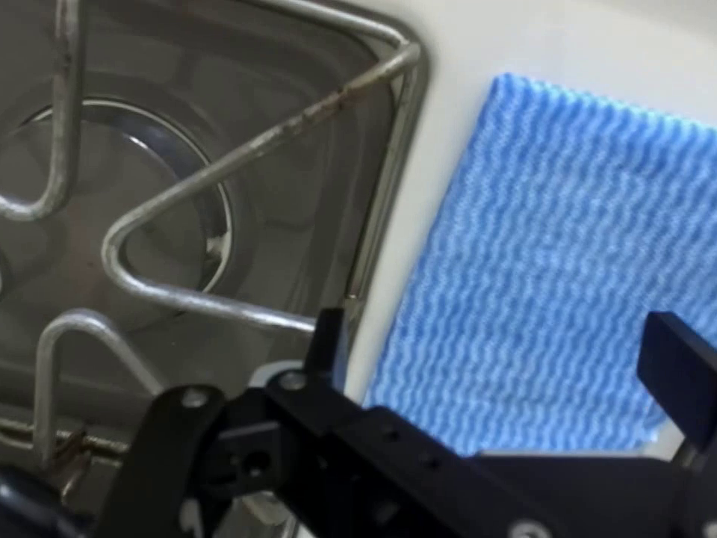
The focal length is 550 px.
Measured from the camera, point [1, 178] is 216 millimeters away.
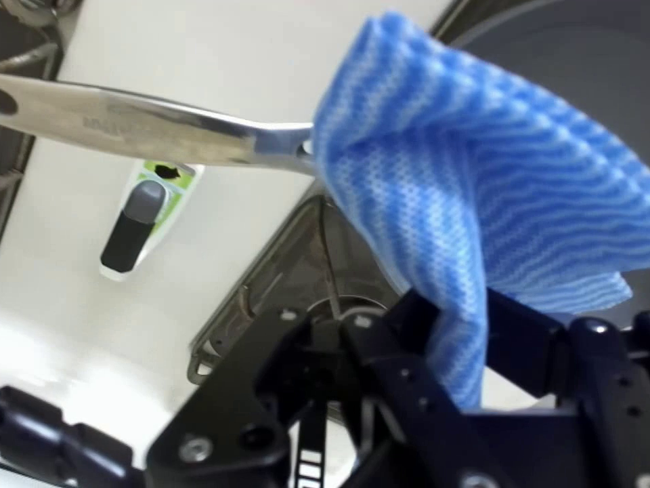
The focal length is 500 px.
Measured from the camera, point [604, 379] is 92 millimeters away.
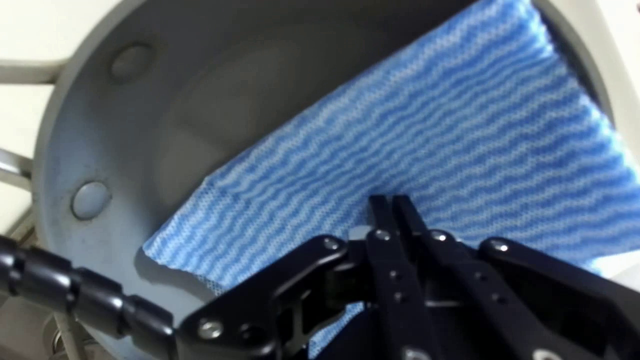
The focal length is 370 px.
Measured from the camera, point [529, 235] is 158 millimeters away.
